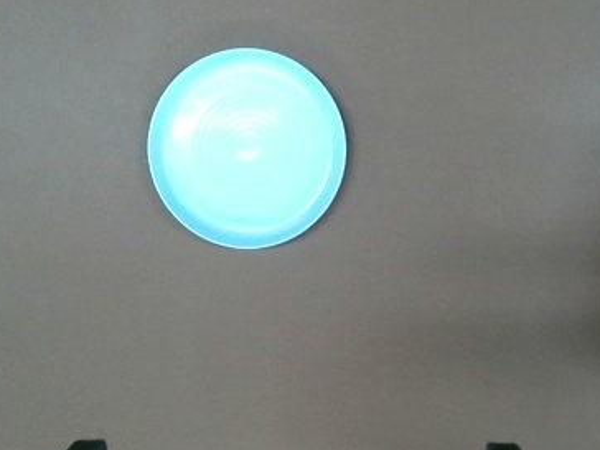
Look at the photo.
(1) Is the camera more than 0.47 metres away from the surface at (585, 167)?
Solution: yes
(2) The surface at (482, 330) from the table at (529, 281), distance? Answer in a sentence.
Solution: They're about 0.067 metres apart.
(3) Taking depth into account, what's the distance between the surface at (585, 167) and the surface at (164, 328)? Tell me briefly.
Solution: Close to 0.439 metres.
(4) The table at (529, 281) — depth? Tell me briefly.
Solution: Approximately 0.609 metres.
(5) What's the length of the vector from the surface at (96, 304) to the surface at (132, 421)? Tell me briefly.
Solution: Around 0.125 metres, point to point.
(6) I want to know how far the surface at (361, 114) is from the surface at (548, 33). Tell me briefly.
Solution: Looks like 0.190 metres.
